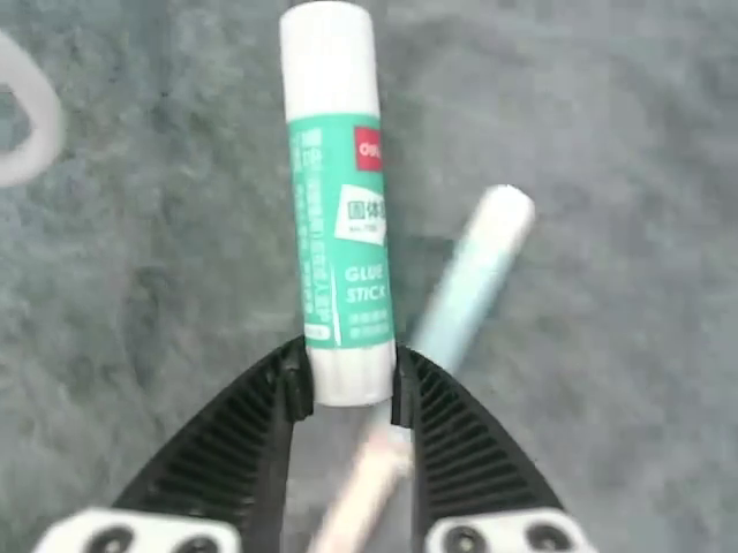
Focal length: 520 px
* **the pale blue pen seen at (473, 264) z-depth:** 131 mm
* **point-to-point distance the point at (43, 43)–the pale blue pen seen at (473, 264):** 116 mm
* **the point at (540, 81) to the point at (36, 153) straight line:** 123 mm
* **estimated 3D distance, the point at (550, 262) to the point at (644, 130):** 38 mm
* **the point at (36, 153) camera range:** 128 mm
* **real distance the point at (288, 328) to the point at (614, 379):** 89 mm
